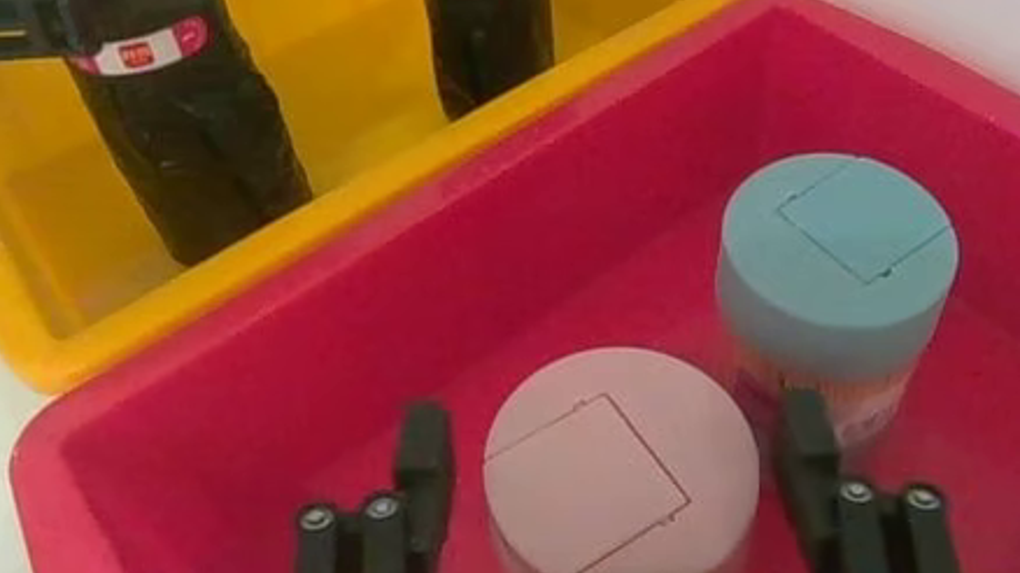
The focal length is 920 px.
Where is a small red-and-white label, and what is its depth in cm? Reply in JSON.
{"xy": [143, 45], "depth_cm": 23.5}
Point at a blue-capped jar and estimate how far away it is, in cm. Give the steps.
Position in the image: (832, 259)
Opposite edges: (722, 253), (932, 331)
Apparent span = sqrt((932 - 722)^2 + (331 - 253)^2) = 224 px
Actual span ≈ 4.5 cm
Depth = focal length * actual span / apparent span = 920 * 4.5 / 224 = 18.5 cm
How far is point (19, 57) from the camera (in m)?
0.20
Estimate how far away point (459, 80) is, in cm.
31.5
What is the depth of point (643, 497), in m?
0.16
